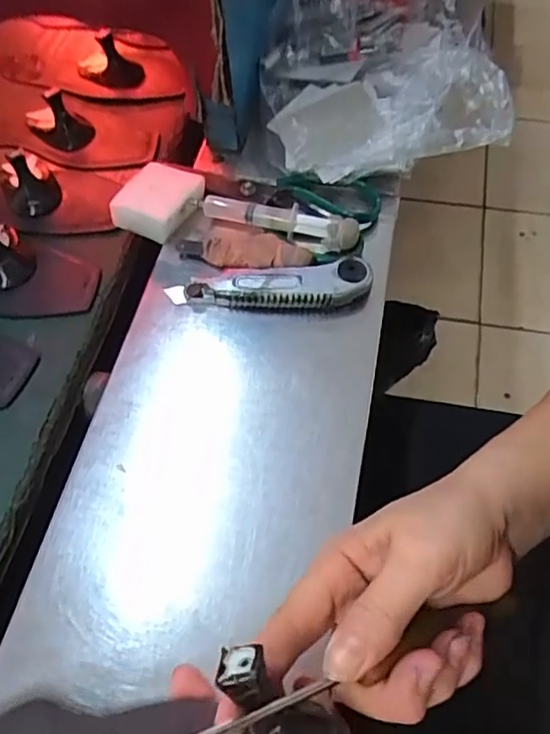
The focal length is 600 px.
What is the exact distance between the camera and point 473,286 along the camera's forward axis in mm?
1617

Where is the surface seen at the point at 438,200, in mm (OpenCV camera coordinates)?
(464, -472, 1681)

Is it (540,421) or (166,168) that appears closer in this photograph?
(540,421)

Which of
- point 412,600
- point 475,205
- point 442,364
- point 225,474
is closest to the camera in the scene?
point 412,600

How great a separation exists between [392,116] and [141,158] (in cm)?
25.5

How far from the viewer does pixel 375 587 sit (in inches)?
9.59

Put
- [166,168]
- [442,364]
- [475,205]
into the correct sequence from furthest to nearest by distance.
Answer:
[475,205]
[442,364]
[166,168]

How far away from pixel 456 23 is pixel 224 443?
0.54 m

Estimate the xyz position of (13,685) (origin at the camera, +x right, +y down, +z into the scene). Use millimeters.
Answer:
(-152, 185, 351)

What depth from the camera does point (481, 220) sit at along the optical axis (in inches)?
65.00

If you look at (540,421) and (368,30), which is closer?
(540,421)

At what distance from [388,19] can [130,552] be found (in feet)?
1.90

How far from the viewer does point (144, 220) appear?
52.2 cm

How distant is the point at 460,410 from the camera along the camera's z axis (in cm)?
57.7

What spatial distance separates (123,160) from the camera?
0.62 m

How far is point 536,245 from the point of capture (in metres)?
1.58

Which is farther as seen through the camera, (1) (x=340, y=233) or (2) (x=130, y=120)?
(2) (x=130, y=120)

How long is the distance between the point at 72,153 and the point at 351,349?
15.10 inches

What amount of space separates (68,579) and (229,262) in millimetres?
270

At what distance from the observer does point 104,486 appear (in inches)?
16.26

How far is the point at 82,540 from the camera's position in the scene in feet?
1.29

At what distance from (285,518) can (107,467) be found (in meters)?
0.13

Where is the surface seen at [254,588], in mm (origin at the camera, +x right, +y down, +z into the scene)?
(-13, 139, 377)
